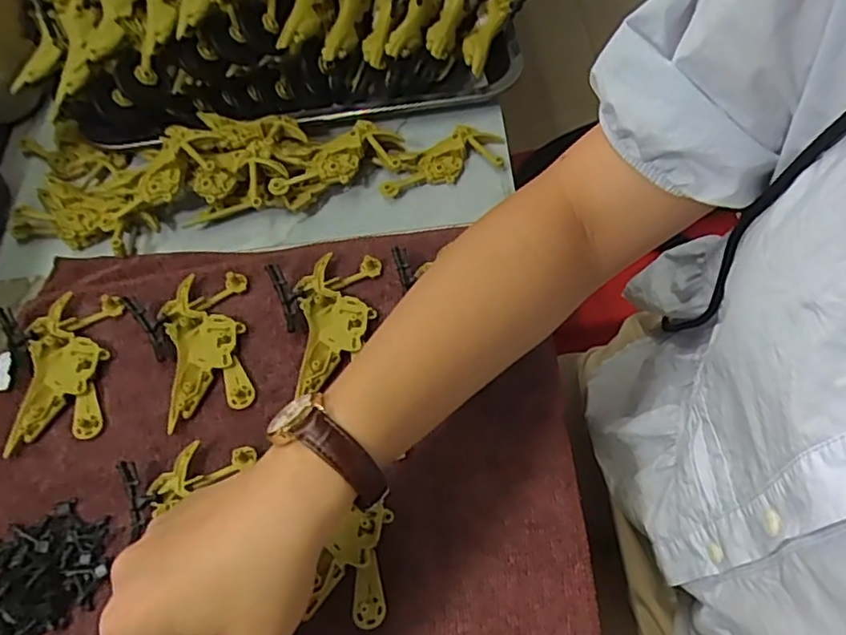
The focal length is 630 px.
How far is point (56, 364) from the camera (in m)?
0.384
